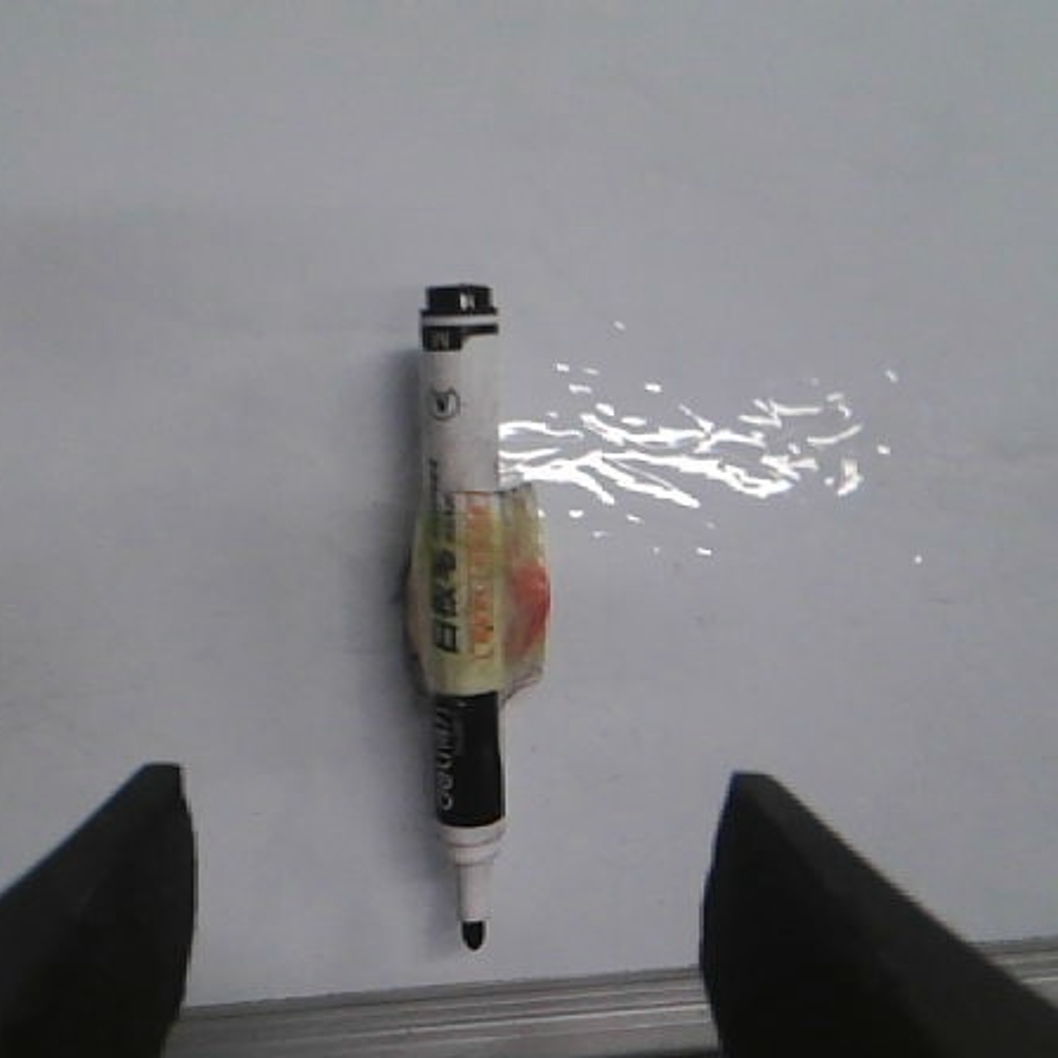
Operator: What's the grasp width for the black-and-white marker, in millimetres?
Robot: 14 mm
Operator: Determine the length of the black-and-white marker. [millimetres]
Robot: 136 mm
